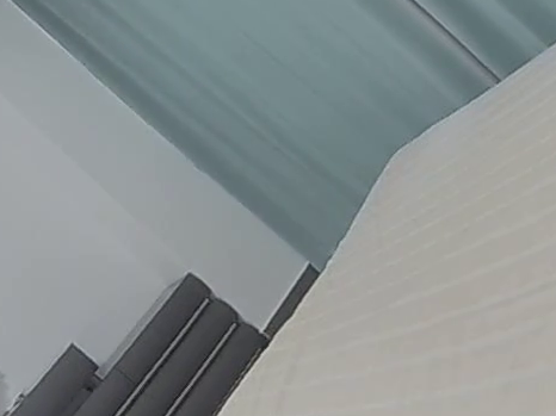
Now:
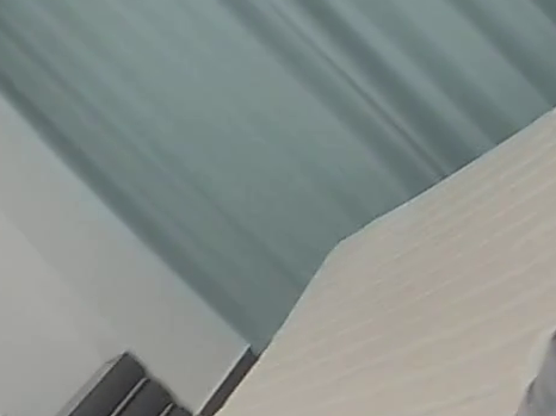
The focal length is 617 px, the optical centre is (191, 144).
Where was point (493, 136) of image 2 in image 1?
[546, 37]
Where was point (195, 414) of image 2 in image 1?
[260, 330]
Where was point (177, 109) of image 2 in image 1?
[224, 28]
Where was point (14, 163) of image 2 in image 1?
[65, 97]
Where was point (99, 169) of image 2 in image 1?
[150, 96]
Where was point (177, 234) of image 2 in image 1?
[231, 155]
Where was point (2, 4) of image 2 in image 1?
out of view
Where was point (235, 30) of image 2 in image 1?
out of view
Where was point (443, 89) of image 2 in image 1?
out of view
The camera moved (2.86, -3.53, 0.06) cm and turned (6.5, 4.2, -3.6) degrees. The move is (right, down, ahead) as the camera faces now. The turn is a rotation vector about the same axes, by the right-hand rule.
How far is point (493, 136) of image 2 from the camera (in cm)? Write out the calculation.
Same point in image 1: (546, 37)
Lens distortion: too large to triangulate
Depth by eye ≈ 171.8 cm
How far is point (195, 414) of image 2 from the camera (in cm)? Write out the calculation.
Same point in image 1: (260, 330)
Lens distortion: too large to triangulate
Depth by eye ≈ 284.8 cm
